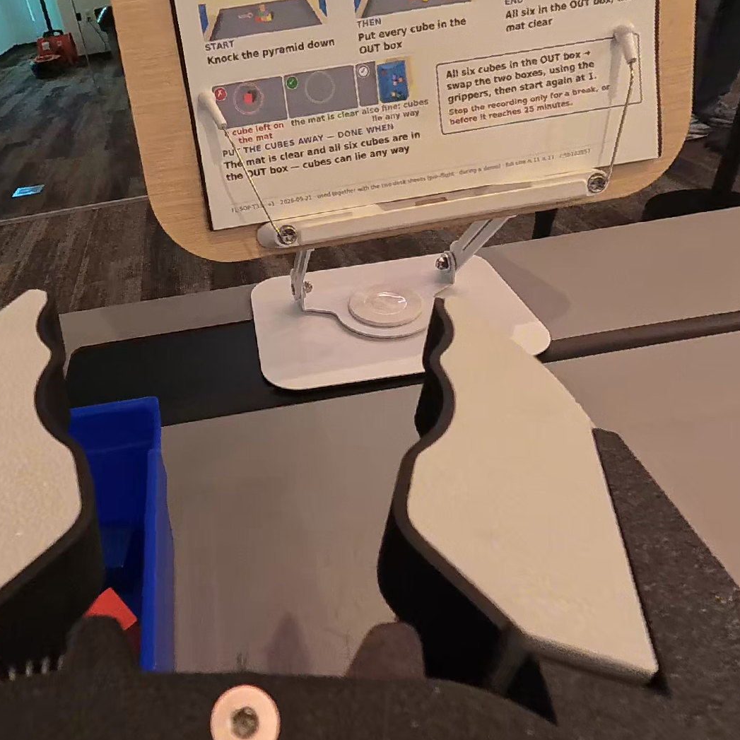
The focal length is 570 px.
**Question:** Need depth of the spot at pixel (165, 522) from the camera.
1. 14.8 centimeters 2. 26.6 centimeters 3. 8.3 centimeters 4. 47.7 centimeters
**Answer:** 2

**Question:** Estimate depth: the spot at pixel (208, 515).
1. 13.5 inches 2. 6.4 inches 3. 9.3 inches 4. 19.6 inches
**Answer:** 1

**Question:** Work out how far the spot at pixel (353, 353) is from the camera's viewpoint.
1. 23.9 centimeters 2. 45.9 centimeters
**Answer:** 2

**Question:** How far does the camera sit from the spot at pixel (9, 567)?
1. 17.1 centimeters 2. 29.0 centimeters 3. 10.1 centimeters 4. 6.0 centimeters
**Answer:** 4

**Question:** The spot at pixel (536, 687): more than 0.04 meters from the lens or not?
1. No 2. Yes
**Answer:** 2

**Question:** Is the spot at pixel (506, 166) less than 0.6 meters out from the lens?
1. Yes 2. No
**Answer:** 1

